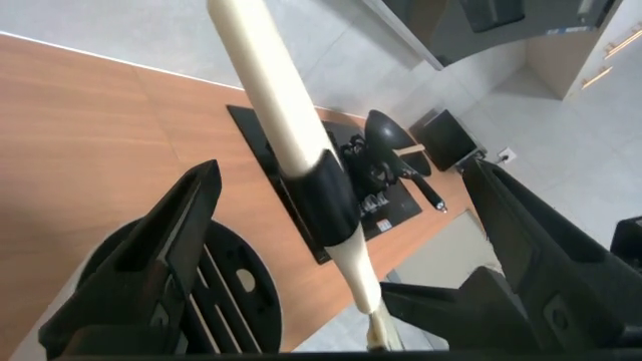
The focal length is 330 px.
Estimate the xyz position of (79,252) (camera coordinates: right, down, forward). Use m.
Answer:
(-0.272, 0.077, 0.357)

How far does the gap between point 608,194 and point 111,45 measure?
6.673ft

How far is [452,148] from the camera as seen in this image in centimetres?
161.5

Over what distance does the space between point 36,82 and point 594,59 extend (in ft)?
4.97

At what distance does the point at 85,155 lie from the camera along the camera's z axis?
42.8cm

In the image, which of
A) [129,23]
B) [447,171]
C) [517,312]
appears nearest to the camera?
[517,312]

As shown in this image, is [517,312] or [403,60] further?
[403,60]

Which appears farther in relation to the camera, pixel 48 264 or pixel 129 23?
pixel 129 23

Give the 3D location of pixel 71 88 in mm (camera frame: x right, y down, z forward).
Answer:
(-373, -142, 474)

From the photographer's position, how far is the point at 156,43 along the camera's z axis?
610 mm

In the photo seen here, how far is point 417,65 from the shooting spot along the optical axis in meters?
1.13

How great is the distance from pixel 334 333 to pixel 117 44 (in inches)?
62.55

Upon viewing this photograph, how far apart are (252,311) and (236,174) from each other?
0.43 metres

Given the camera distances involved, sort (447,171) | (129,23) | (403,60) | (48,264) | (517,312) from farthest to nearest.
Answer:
(447,171)
(403,60)
(129,23)
(48,264)
(517,312)

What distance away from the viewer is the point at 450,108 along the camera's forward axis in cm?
173.3

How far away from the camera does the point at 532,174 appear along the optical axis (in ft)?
5.59

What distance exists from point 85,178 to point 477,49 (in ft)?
3.27

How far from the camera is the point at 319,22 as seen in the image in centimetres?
72.7

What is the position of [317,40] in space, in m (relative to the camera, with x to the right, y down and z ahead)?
(-0.010, -0.344, 0.776)

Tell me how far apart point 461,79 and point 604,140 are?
790mm

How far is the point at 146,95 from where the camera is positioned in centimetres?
58.4

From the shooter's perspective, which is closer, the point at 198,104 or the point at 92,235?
the point at 92,235

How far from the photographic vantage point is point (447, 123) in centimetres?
163.2
